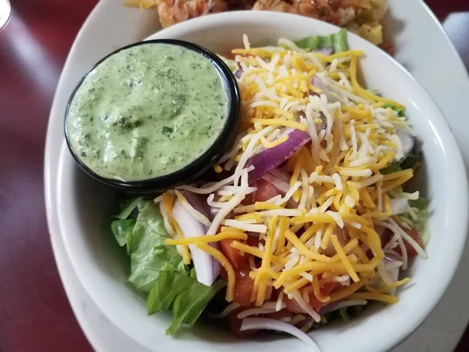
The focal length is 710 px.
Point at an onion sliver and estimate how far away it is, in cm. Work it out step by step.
Pixel: (198, 255)
Endpoints: (177, 200), (212, 283)
Apparent size = sqrt((212 - 177)^2 + (283 - 200)^2) = 90 px
Real size: about 3.5 cm
Distance = focal length * real size / apparent size = 710 * 3.5 / 90 = 27.6 cm
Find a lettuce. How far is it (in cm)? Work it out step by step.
Pixel: (159, 265)
Endpoints: (122, 204), (194, 321)
Apparent size = sqrt((194 - 122)^2 + (321 - 204)^2) = 137 px
Real size: about 5.6 cm
Distance = focal length * real size / apparent size = 710 * 5.6 / 137 = 29.0 cm
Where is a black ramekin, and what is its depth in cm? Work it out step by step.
Pixel: (202, 159)
Endpoints: (108, 184), (236, 83)
Apparent size = sqrt((236 - 108)^2 + (184 - 83)^2) = 163 px
Real size: about 6.5 cm
Distance = focal length * real size / apparent size = 710 * 6.5 / 163 = 28.3 cm
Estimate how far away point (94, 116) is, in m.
0.291
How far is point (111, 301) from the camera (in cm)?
27.6
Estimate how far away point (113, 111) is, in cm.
28.9
